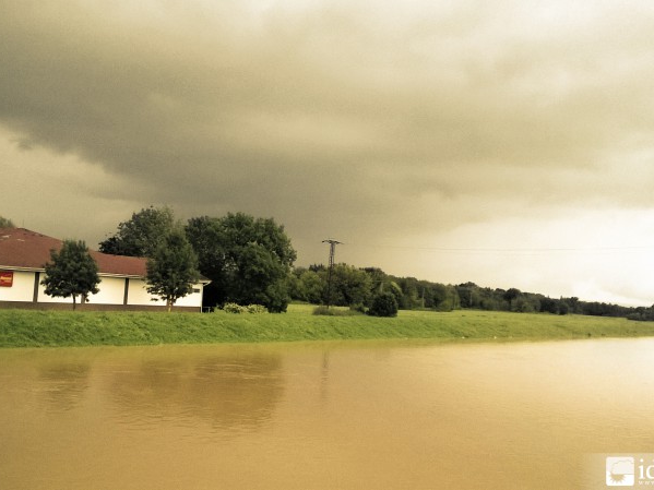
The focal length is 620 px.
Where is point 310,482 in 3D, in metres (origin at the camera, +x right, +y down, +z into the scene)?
(-0.26, 3.69, 9.61)

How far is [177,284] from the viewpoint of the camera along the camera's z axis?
40171 mm

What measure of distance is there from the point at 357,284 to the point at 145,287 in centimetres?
3313

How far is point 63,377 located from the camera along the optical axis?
1913cm

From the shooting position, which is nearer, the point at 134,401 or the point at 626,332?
the point at 134,401

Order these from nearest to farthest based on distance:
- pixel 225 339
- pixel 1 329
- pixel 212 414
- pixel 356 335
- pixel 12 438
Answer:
pixel 12 438, pixel 212 414, pixel 1 329, pixel 225 339, pixel 356 335

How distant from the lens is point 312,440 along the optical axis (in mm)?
12505

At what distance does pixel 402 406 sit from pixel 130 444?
27.4 feet

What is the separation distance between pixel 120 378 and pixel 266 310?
27239 millimetres

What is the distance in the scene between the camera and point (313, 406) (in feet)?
53.9

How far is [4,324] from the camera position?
27.0m

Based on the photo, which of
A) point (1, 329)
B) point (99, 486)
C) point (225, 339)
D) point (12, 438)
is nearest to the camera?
point (99, 486)

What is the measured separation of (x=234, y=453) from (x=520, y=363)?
24.7m

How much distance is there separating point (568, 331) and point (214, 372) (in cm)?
5456

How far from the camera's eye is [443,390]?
69.2ft

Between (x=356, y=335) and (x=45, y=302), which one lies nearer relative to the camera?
(x=45, y=302)

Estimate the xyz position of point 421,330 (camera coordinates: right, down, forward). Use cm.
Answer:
(776, 699, 5119)

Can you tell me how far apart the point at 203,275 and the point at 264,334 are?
585 inches

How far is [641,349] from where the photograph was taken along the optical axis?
50793mm

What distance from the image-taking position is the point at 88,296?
39.4m

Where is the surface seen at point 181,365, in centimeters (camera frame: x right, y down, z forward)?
(-565, 467, 2395)

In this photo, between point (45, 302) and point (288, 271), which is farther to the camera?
point (288, 271)

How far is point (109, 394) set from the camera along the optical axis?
16.4 metres
